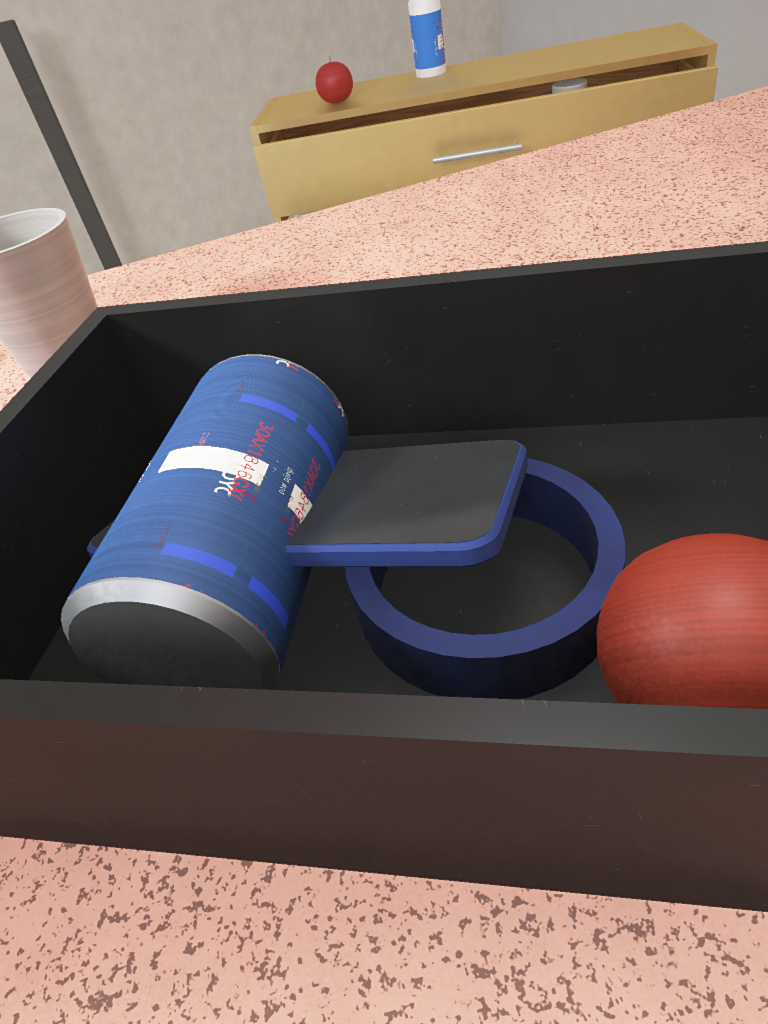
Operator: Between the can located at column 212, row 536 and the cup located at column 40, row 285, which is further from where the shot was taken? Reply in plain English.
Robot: The cup is deeper.
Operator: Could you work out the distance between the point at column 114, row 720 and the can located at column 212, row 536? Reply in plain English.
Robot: Estimated: 65 mm.
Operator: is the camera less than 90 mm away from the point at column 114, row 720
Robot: No
